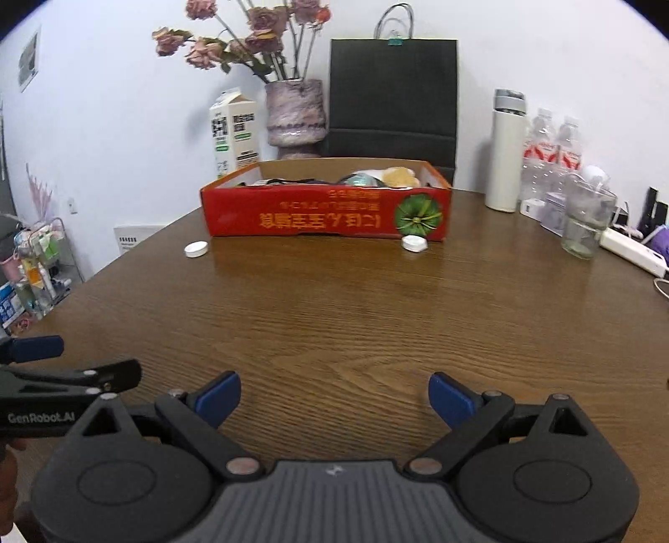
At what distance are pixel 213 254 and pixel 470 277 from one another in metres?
0.307

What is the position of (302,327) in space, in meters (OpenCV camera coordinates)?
(-0.027, 0.022, 0.250)

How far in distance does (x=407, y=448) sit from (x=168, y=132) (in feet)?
3.391

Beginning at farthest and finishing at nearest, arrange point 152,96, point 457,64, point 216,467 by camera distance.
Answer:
point 152,96 > point 457,64 > point 216,467

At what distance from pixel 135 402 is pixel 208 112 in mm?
833

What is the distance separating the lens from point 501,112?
1.383ft

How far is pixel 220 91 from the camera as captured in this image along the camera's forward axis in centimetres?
66.8

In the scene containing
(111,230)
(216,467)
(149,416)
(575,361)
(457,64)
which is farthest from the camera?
(111,230)

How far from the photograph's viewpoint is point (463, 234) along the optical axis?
410 millimetres

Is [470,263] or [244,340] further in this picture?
[470,263]

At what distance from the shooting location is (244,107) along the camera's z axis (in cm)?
51.7

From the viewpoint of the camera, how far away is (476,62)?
1.555 ft

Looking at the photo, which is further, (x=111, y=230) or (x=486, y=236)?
(x=111, y=230)

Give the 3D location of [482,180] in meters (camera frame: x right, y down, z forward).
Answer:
(0.338, -0.277, 0.626)

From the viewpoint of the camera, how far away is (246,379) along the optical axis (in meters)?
0.204

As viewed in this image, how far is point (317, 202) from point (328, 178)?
0.751 ft

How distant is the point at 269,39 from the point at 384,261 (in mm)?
462

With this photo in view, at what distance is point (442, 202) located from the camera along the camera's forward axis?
1.150ft

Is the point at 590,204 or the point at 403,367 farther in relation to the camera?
the point at 590,204

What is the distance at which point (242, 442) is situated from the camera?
16.3cm

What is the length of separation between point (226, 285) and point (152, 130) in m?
0.865

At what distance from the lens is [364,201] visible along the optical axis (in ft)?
1.190

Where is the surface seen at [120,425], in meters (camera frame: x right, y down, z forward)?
(-0.056, 0.033, 0.062)
